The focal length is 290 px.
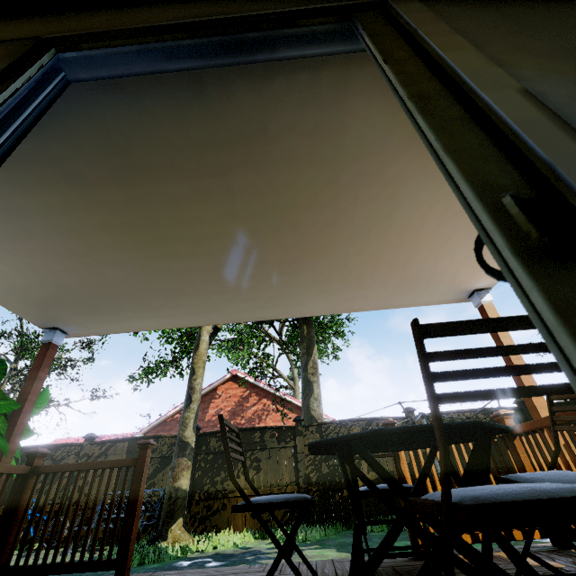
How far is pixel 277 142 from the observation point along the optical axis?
1966mm

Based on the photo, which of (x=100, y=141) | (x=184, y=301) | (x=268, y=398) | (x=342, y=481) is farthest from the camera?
(x=268, y=398)

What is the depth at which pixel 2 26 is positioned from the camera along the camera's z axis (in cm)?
143

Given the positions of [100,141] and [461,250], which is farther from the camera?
[461,250]

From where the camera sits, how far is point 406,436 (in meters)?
1.54

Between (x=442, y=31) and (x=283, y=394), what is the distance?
1721 centimetres

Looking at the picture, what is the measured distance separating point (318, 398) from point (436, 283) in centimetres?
935

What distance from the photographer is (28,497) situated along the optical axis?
9.25ft

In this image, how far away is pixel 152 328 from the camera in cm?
402

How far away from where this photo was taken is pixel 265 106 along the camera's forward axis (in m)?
1.78

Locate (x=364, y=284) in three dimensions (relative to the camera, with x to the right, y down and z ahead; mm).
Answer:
(916, -38, 3469)

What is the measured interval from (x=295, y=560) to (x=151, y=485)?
5.11 metres

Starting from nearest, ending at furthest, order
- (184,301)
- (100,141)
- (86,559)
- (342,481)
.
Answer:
(100,141)
(184,301)
(86,559)
(342,481)

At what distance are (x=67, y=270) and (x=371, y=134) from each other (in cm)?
307

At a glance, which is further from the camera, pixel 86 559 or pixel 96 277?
pixel 86 559

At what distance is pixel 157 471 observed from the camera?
7.82 metres

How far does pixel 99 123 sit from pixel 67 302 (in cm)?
244

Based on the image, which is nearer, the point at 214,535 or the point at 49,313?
the point at 49,313

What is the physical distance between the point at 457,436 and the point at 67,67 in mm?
2682

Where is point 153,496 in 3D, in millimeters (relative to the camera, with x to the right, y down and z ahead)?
(-3509, 5434, 7512)

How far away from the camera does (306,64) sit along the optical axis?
1.61m

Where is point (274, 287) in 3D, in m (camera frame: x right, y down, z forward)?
(-0.16, -0.01, 3.39)

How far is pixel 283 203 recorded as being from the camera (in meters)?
2.39
